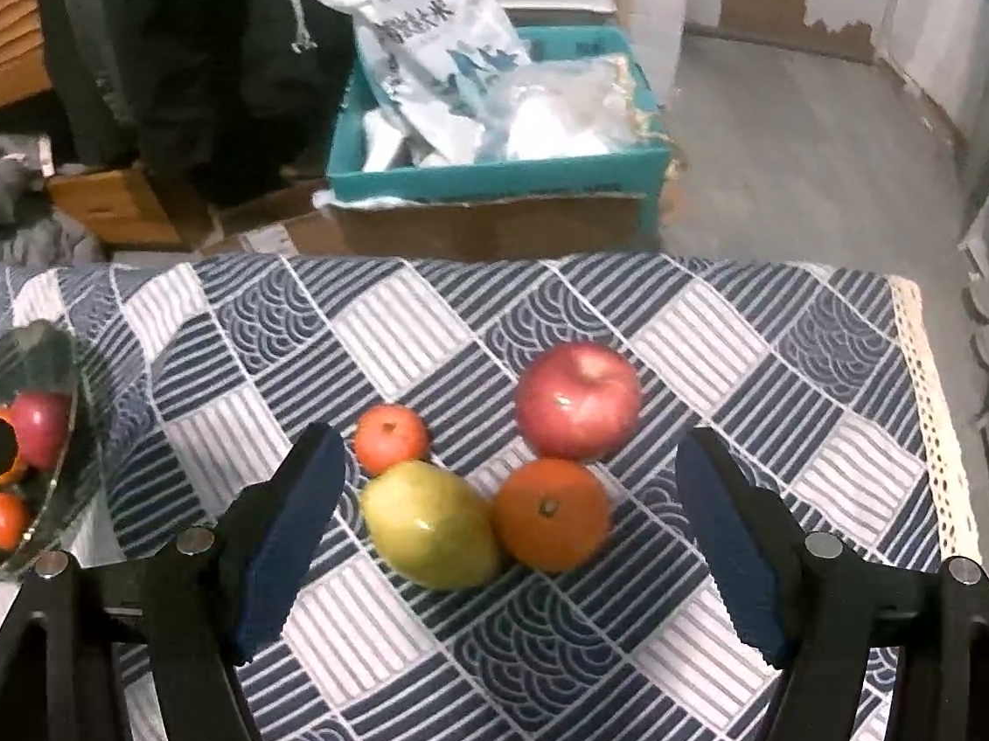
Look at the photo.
With fingers that open to 9 cm, is the red apple at (578,395) too wide for the gripper to close around it? Answer in JSON. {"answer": false}
compared to the teal crate at (637,170), is the red apple at (578,395) closer to or farther from the camera? Answer in JSON. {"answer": "closer"}
Judging by depth from the camera, is the teal crate at (637,170) farther or closer than the small orange at (549,509)? Answer in JSON. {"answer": "farther"}
Relative to where the teal crate at (637,170) is in the frame, is the red apple at (578,395) up or down? Answer in JSON. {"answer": "down"}
In the wrist camera image, which vertical direction is the teal crate at (637,170) from the small orange at (549,509)? Reply with down or up. Answer in JSON. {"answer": "up"}
